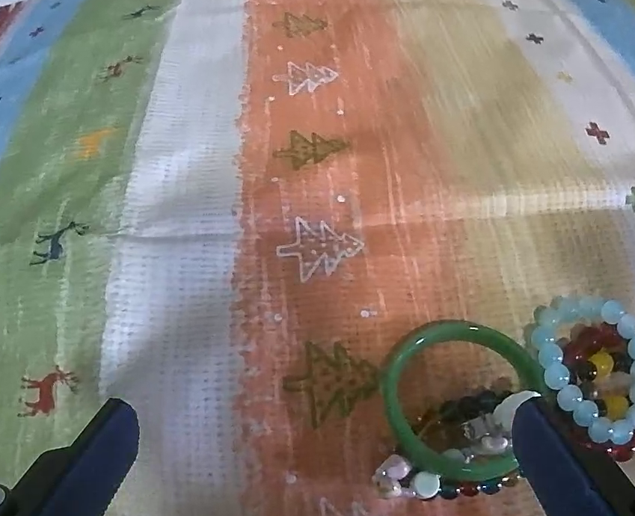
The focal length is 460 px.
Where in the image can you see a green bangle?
(457, 333)

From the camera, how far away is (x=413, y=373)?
19.3cm

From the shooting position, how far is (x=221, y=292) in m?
0.213

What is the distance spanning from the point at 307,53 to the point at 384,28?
6.8cm

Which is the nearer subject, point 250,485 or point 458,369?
point 250,485

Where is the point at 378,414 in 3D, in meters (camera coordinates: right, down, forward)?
(0.025, 0.065, 0.184)

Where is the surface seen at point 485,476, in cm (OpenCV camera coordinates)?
(6.6, 8.5, 15.7)

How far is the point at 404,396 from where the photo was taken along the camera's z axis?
0.616 ft

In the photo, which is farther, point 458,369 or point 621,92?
point 621,92

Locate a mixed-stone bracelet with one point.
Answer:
(468, 430)

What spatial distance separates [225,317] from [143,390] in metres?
0.051

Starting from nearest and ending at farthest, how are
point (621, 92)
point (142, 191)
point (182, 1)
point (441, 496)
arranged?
1. point (441, 496)
2. point (142, 191)
3. point (621, 92)
4. point (182, 1)

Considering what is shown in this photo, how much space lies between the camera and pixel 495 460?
0.522 ft

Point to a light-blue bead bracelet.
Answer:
(558, 381)

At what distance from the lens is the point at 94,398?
184 mm

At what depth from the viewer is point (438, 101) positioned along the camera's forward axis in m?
0.276

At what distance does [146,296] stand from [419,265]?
0.133m

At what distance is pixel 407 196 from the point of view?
0.781ft

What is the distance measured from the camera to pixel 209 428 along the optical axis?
0.178 m

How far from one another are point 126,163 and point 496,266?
21.4 centimetres
